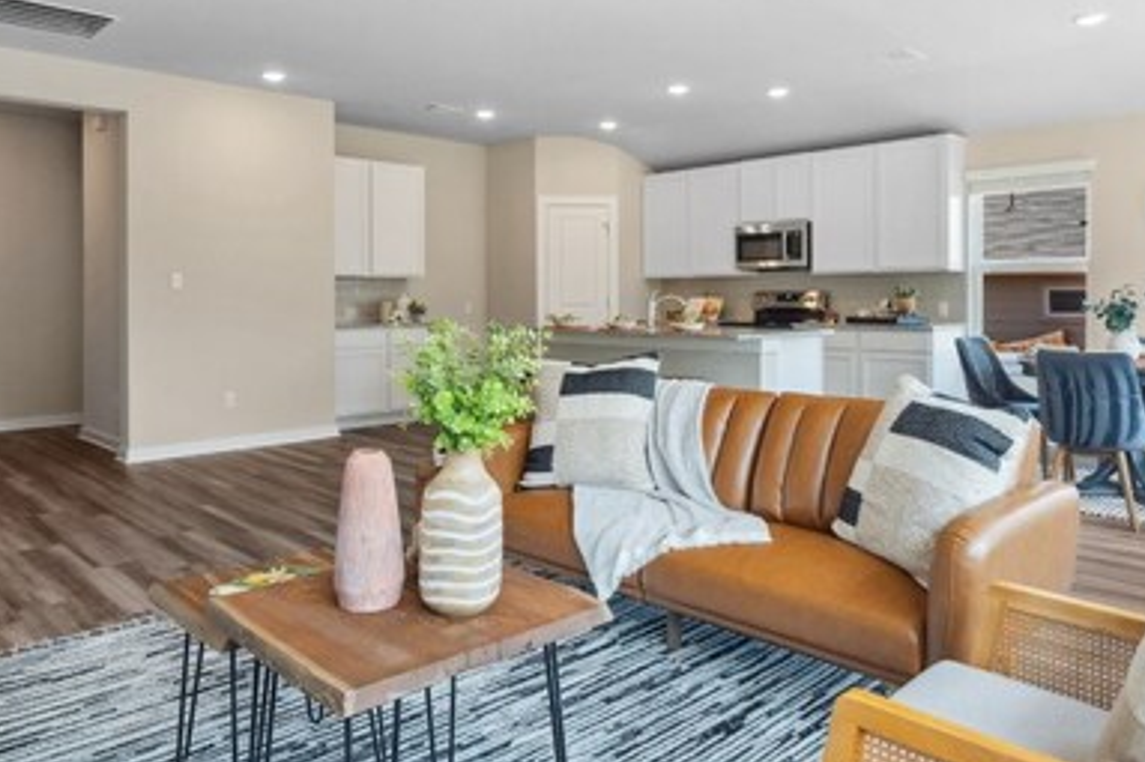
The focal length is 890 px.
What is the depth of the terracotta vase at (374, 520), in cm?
181.0
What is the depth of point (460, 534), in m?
1.774
